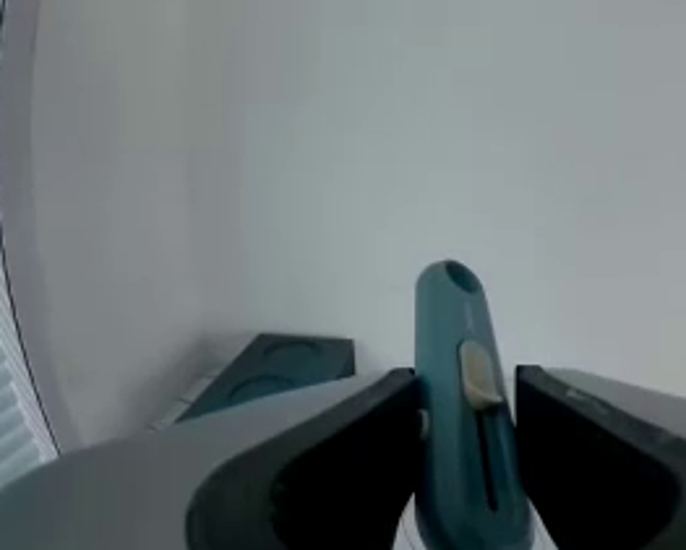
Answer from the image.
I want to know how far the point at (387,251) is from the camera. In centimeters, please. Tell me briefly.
Depth: 54 centimetres.
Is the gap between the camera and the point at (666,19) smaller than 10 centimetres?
Nope.
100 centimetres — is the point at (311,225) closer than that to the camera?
Yep.
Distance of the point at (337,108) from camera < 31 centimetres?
Nope.
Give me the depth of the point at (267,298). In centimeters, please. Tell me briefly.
61 centimetres from the camera.
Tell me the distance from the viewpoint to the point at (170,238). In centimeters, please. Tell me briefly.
56 centimetres.
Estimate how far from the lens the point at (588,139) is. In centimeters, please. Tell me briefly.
43 centimetres from the camera.
